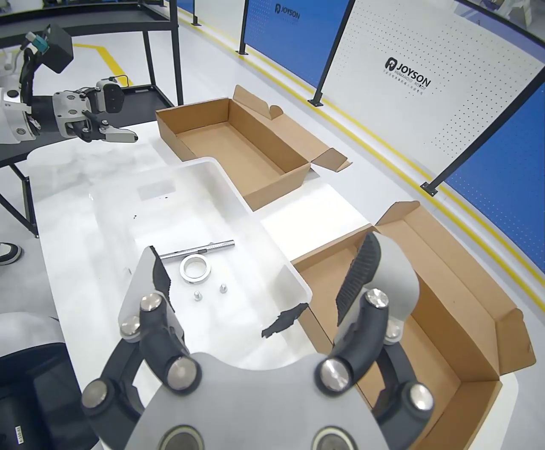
**Question:** Under 400 centimeters from the camera, pixel (318, 122)?
**Answer:** Yes.

**Question:** Quick one: depth of pixel (217, 380) (cm)?
**Answer:** 5.7

**Question:** From where this photo was taken, how far away is pixel (80, 361) (cm)?
**Answer:** 24.5

**Question:** How far does pixel (214, 255) lie from the point of view of this shot (cm)?
**Answer:** 36.2

**Question:** Quick sanity check: pixel (218, 225) more than 24 centimeters out from the camera?
**Answer:** Yes.

**Question:** Which is nearest the camera out of pixel (50, 175) and pixel (195, 8)?
**Answer:** pixel (50, 175)

**Question:** I want to know how far pixel (195, 8) is from pixel (318, 122). Measure in cm.
**Answer:** 263.3

